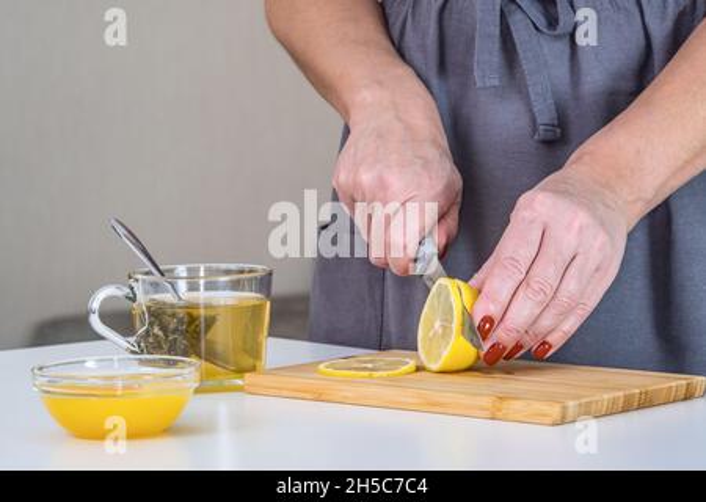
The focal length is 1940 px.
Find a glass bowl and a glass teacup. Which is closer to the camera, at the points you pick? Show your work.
Glass bowl: at (116, 394), depth: about 107.2 cm
Glass teacup: at (196, 317), depth: about 123.0 cm
Comparison: 107.2 < 123.0
Closer to the camera: glass bowl
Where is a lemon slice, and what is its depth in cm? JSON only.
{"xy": [367, 367], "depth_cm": 126.6}
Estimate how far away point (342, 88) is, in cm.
147.1
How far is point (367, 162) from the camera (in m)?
1.364
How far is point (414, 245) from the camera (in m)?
1.325
